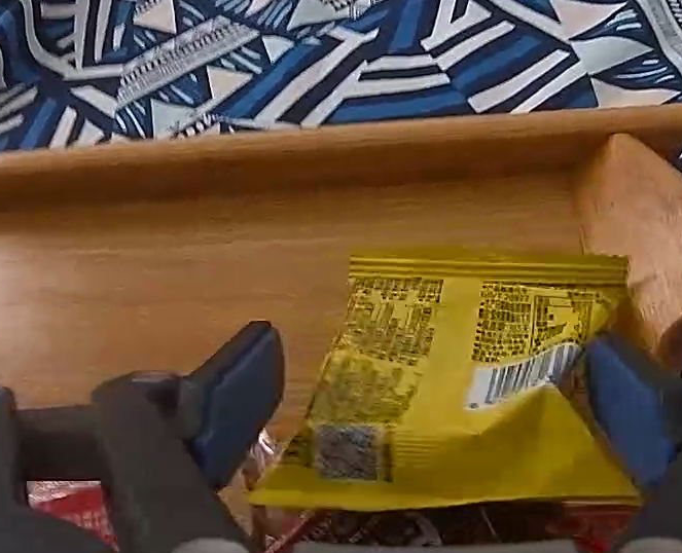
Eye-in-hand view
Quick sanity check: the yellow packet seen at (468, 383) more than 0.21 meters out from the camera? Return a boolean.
False
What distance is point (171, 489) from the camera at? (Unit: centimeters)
7 centimeters
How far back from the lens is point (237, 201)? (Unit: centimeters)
24 centimeters
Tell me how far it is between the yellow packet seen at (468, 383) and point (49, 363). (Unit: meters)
0.13 meters
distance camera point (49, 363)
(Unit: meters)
0.21 meters
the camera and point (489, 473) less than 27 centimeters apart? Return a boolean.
True
